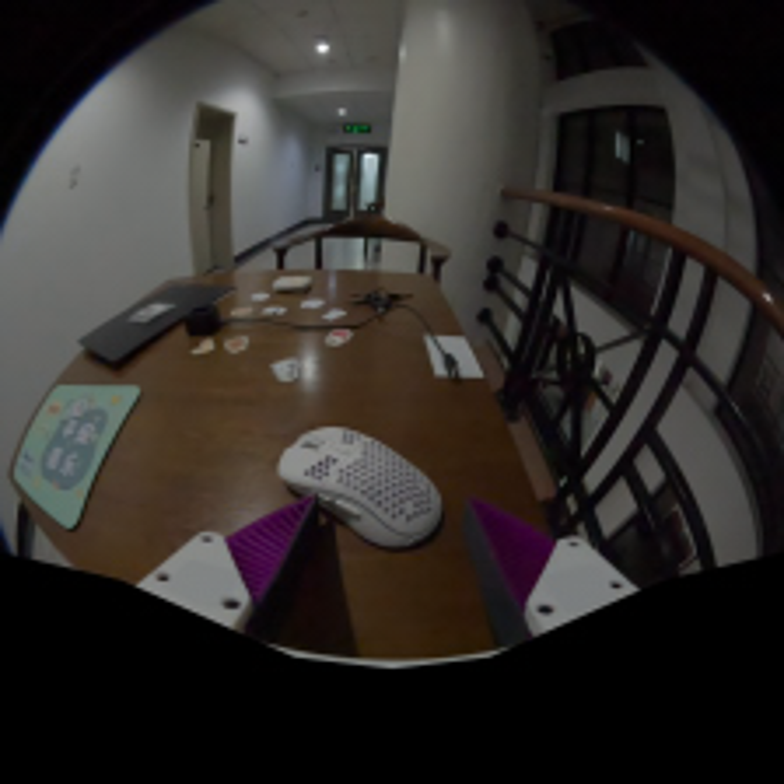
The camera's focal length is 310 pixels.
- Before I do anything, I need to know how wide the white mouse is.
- 5.7 centimetres
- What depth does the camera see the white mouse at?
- 18.5 centimetres
